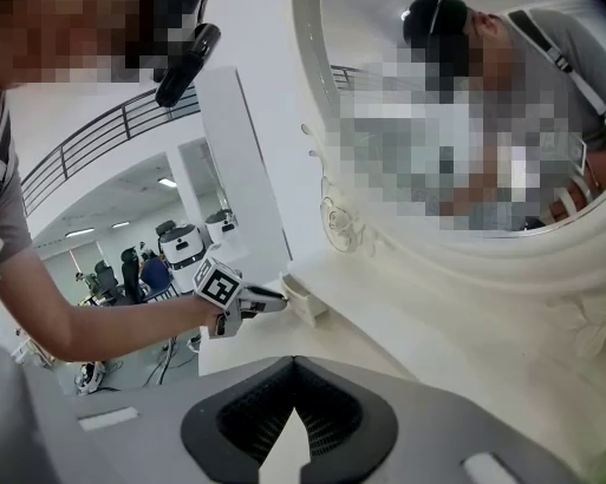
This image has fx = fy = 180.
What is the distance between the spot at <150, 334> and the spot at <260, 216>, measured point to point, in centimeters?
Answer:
87.9 centimeters
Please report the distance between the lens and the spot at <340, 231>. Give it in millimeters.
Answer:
393 millimeters
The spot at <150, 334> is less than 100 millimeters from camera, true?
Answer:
Nope
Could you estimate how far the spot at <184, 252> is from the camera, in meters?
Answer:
2.077 meters
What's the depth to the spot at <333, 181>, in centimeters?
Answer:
36.1 centimeters
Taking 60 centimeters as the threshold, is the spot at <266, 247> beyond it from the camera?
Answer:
Yep
